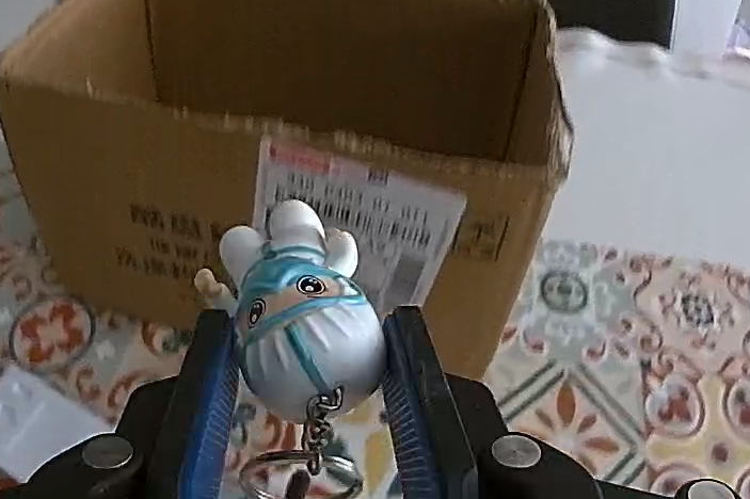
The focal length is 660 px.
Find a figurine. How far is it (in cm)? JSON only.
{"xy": [307, 327], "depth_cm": 10.1}
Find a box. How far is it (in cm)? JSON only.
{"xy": [230, 44], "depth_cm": 38.9}
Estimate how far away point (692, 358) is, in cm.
32.2
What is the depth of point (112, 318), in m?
0.346
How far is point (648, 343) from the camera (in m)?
0.333
